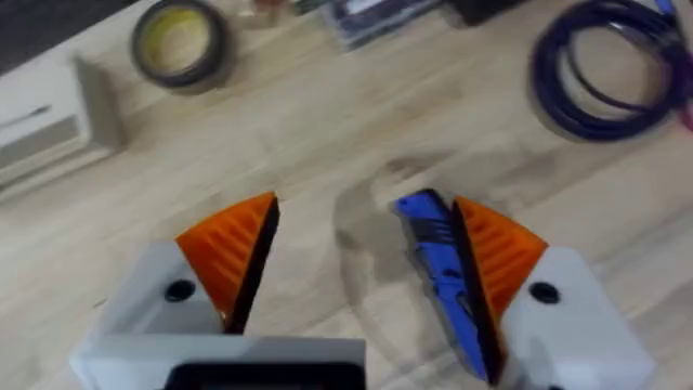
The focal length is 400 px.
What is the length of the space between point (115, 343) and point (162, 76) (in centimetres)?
40.3

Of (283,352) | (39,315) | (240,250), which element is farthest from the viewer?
(39,315)

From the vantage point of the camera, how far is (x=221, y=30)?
0.45 metres

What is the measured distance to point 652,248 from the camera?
0.41 metres

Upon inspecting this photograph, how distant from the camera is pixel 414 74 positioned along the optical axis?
0.45 metres

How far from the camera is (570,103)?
16.54 inches

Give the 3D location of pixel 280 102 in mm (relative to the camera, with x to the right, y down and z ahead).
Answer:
(-82, -101, 463)

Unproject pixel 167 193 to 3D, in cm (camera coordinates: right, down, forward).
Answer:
(-21.3, 0.5, 45.9)

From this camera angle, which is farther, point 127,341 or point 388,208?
point 388,208

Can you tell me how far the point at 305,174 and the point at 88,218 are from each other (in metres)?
0.26

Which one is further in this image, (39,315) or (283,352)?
(39,315)

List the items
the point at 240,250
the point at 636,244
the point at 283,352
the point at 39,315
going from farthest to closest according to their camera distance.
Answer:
1. the point at 39,315
2. the point at 636,244
3. the point at 240,250
4. the point at 283,352

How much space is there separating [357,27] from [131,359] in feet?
1.31

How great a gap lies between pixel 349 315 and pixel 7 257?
0.41 m

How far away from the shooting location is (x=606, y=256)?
1.344 feet

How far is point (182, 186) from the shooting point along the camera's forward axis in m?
0.46

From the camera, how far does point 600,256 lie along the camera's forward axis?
410 mm

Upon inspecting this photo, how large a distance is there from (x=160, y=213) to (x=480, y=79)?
395 mm

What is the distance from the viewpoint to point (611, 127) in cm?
40.7

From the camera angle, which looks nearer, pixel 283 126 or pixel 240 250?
pixel 240 250

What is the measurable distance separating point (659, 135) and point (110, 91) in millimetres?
628

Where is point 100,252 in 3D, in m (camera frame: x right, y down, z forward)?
(-0.289, 0.074, 0.456)

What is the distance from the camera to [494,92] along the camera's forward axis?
44.3cm
